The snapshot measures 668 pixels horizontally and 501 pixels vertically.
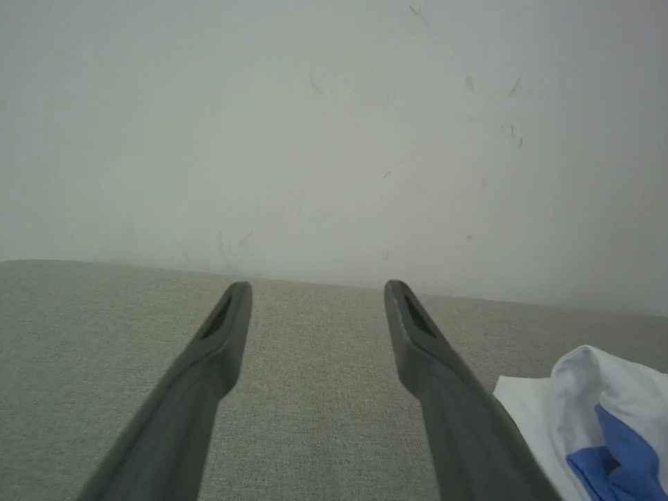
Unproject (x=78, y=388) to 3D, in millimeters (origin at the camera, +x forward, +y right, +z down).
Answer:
(225, -170, 93)

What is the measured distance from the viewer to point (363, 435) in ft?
0.683

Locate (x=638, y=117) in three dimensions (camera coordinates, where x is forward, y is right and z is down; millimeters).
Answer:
(460, 424, -186)

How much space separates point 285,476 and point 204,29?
458mm

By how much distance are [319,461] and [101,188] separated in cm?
47.8

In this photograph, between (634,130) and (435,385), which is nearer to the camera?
(435,385)

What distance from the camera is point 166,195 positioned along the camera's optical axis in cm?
48.7

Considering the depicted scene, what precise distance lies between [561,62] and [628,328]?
333 mm

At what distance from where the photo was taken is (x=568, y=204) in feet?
1.692

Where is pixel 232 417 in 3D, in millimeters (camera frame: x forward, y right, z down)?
(214, -63, 104)

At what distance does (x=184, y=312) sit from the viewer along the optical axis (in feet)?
1.009

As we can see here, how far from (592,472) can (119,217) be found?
0.586 metres

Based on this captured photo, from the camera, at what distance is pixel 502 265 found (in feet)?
1.834

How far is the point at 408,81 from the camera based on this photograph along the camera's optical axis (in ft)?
1.417

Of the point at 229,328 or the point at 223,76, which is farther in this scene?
the point at 223,76

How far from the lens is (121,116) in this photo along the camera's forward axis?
1.428 ft

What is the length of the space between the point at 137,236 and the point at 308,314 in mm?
348

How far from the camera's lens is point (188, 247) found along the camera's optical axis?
0.524 metres

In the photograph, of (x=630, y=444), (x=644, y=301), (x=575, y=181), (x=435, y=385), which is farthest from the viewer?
(x=644, y=301)

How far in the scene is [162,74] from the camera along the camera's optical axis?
0.415 m

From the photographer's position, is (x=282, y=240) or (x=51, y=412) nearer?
(x=51, y=412)

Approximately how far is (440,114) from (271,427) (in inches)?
16.41

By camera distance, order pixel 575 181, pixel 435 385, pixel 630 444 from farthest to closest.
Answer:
pixel 575 181, pixel 630 444, pixel 435 385
